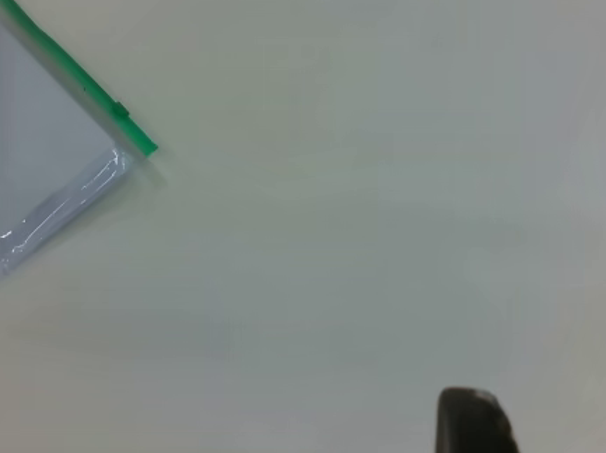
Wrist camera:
distance from camera to the spot at pixel (70, 443)? No need to be exact. Answer in a sentence.
The spot at pixel (70, 443) appears at a camera distance of 480 millimeters.

From the camera, how far is the spot at pixel (223, 406)? No need to be exact. Answer in a sentence.
The z-distance from the camera to the spot at pixel (223, 406) is 494 millimeters.

Ranking the spot at pixel (489, 27) and the spot at pixel (521, 235) by distance from the camera, which comes out farther? Answer in a sentence.
Comparing how far the spot at pixel (489, 27) and the spot at pixel (521, 235) are from the camera, the farther is the spot at pixel (489, 27).

